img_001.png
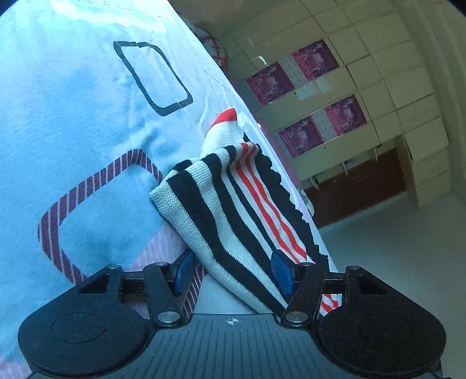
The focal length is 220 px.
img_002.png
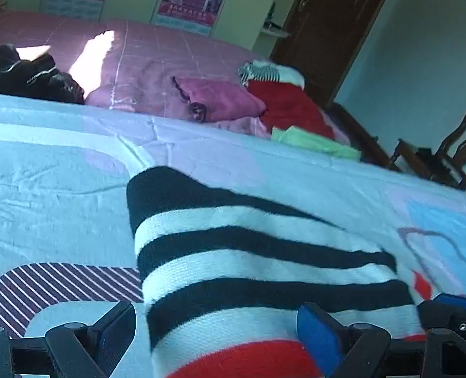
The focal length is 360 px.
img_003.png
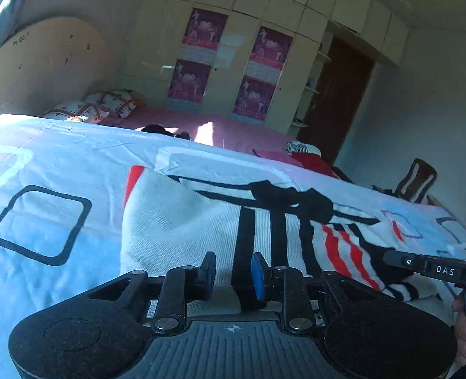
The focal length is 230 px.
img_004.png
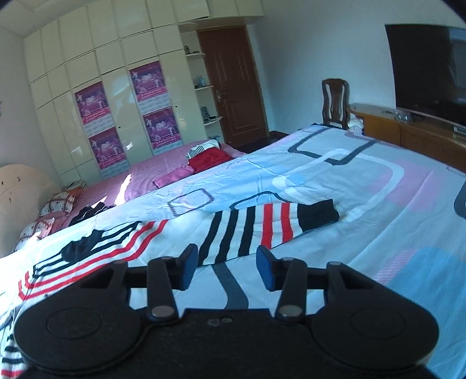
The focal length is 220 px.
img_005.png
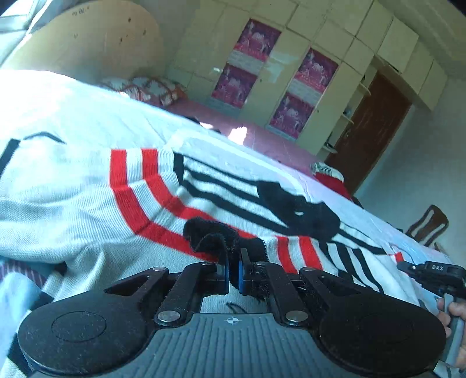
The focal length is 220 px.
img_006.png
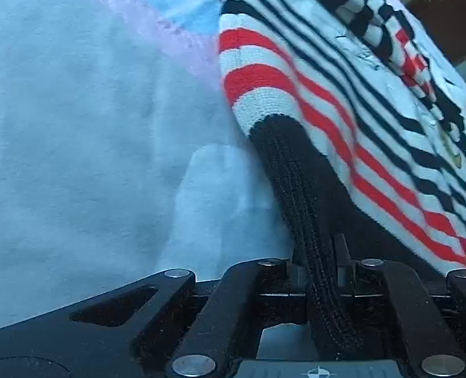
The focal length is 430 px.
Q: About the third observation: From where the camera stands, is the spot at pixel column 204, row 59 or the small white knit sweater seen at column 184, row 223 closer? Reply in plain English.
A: Going with the small white knit sweater seen at column 184, row 223.
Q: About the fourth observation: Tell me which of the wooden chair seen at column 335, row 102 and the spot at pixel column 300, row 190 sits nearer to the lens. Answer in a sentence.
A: It looks like the spot at pixel column 300, row 190 is nearer.
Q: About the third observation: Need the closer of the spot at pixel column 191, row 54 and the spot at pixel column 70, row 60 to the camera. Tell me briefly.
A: The spot at pixel column 70, row 60 is nearer.
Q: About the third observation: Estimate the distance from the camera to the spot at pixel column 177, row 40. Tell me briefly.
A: 205 centimetres.
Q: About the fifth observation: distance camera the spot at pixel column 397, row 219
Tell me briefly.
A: Somewhere near 236 centimetres.
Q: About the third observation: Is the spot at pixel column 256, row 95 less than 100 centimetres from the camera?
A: nope
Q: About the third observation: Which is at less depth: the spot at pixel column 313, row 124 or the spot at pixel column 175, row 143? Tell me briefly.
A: The spot at pixel column 175, row 143 is nearer.
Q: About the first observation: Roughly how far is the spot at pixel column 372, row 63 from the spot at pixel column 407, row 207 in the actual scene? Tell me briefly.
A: roughly 232 centimetres
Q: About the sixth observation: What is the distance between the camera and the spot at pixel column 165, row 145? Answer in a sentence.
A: The spot at pixel column 165, row 145 sits about 16 centimetres away.
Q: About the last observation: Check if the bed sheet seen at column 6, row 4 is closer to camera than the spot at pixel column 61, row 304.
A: nope
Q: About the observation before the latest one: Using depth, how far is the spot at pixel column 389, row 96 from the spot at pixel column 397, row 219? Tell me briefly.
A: Estimated: 185 centimetres.
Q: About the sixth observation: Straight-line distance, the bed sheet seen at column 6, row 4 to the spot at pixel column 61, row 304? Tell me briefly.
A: Just about 10 centimetres.
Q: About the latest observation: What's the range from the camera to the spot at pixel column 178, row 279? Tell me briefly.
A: It's 10 centimetres away.
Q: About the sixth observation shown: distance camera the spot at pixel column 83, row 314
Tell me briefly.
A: 8 centimetres.
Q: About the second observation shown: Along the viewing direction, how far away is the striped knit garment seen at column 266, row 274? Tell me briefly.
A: Around 18 centimetres.
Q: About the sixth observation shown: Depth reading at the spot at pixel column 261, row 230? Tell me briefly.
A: The depth is 18 centimetres.
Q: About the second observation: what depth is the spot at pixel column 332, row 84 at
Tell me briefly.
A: 347 centimetres, roughly.
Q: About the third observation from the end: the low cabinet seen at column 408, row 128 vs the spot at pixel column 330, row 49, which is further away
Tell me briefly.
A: The spot at pixel column 330, row 49 is deeper.
